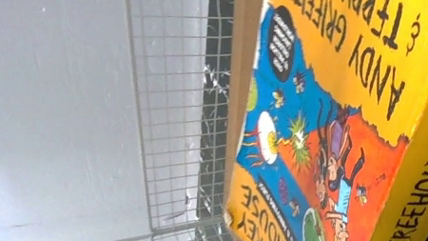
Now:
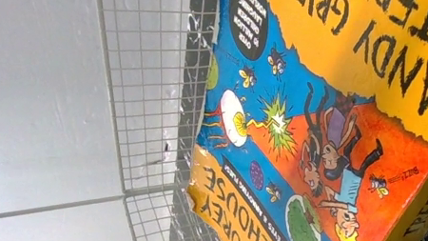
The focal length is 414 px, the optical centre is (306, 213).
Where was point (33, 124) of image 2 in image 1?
[65, 183]
